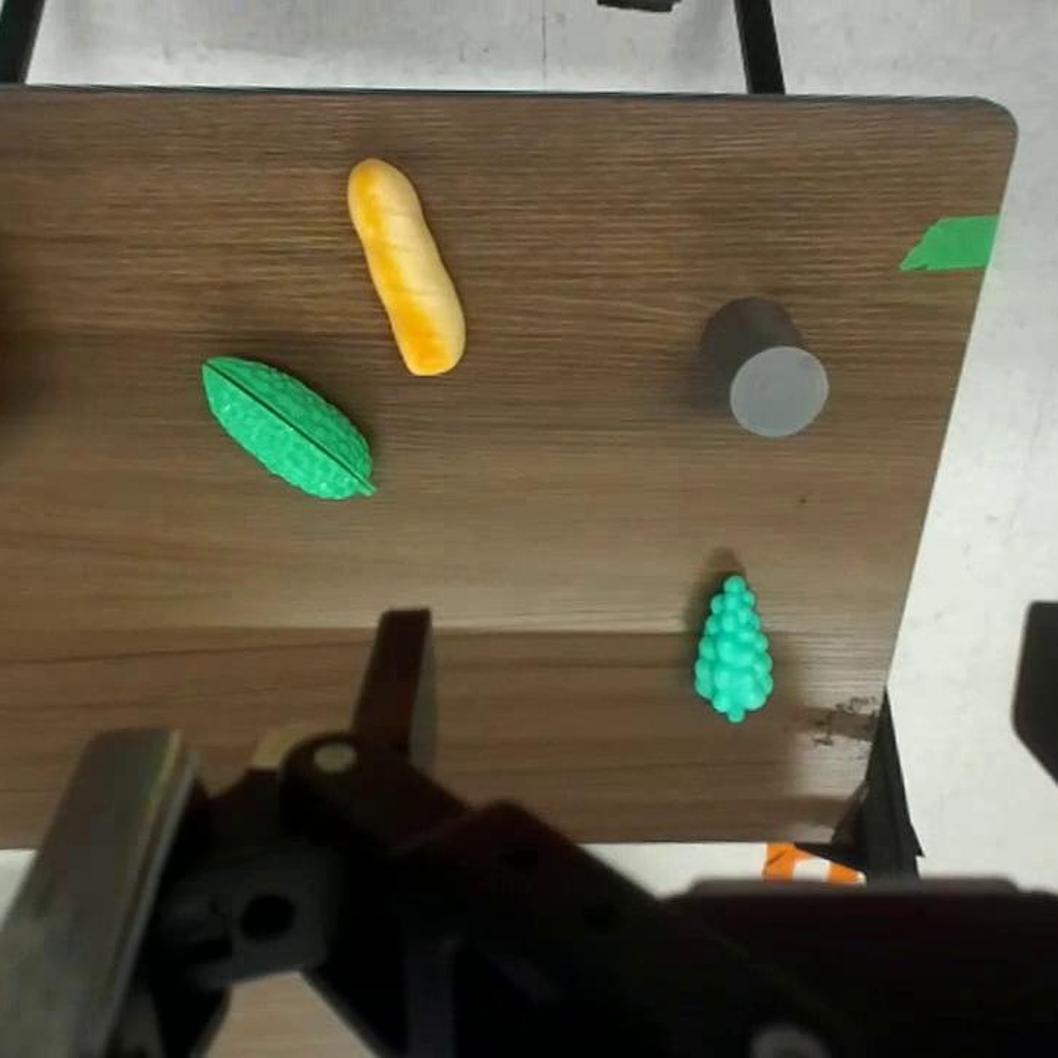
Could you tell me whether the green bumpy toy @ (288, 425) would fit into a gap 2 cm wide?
No

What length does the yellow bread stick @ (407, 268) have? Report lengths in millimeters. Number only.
101

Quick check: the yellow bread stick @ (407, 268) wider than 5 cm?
No

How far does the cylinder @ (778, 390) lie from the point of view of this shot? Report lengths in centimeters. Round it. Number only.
48

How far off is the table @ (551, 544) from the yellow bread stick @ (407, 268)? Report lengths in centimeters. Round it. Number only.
17

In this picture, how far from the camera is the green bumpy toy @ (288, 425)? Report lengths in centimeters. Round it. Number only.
49

